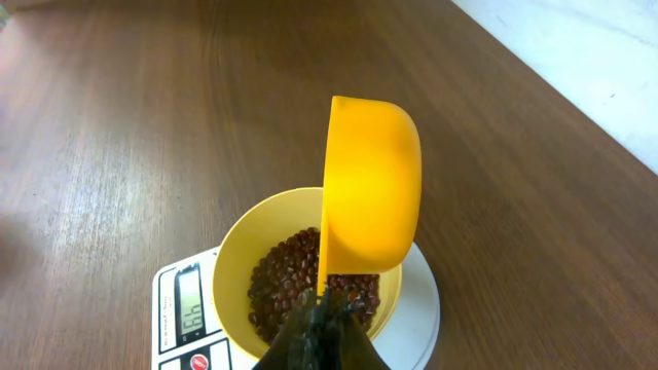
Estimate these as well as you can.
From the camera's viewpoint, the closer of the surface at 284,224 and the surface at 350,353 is the surface at 350,353.
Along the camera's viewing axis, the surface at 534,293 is ten inches out.
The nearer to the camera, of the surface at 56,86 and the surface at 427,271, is the surface at 427,271.
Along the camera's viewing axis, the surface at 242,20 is twenty-three inches out.
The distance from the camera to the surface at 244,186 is fourteen inches.
